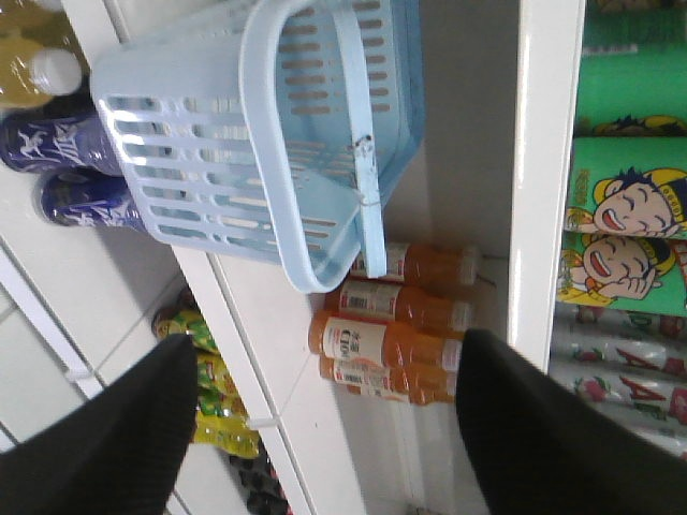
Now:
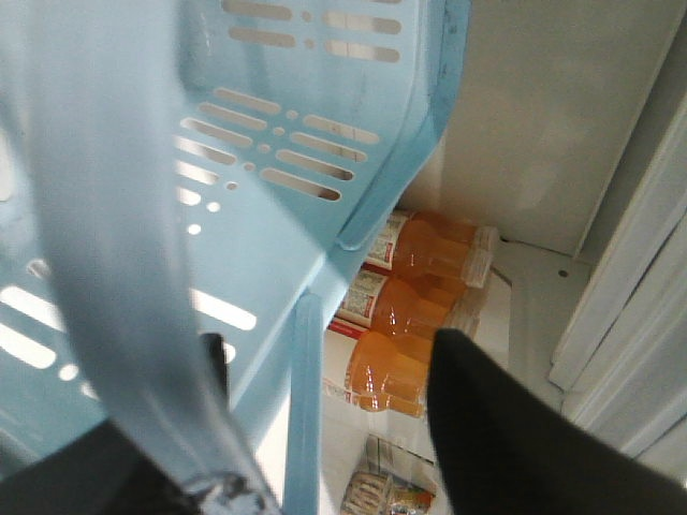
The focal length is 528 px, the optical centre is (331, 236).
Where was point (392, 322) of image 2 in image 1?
[410, 316]
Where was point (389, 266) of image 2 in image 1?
[402, 278]
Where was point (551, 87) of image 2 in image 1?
[489, 134]
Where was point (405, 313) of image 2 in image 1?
[419, 307]
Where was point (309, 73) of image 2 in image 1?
[338, 122]
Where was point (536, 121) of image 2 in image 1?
[486, 160]
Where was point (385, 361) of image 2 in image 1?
[410, 339]
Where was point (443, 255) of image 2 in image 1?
[440, 265]
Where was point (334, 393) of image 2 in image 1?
[374, 371]
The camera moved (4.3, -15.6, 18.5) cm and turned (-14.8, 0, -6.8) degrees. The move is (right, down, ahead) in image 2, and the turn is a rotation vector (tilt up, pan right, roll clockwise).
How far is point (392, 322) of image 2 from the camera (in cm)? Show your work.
In image 1: (410, 316)
Lens distortion: small
With the camera's turn undone = (410, 316) rotated by (14.8, 0, 6.8) degrees = (408, 188)
Parallax in y = 188 − 322 = -134 px
Pixels from centre = 188 − 236 = -48 px
Depth = (focal length × move down − pixels from centre × move ahead) ÷ parallax = (528 × (-15.6) − (-48) × 18.5) ÷ (-134) = (-8236.8 − (-888)) ÷ (-134) = -7348.8 ÷ (-134) = 54.8 cm
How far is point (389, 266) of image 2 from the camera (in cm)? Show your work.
In image 1: (402, 278)
Lens distortion: small
With the camera's turn undone = (402, 278) rotated by (14.8, 0, 6.8) degrees = (405, 149)
Parallax in y = 149 − 266 = -117 px
Pixels from centre = 149 − 236 = -87 px
Depth = (focal length × move down − pixels from centre × move ahead) ÷ parallax = (528 × (-15.6) − (-87) × 18.5) ÷ (-117) = (-8236.8 − (-1609.5)) ÷ (-117) = -6627.3 ÷ (-117) = 56.6 cm
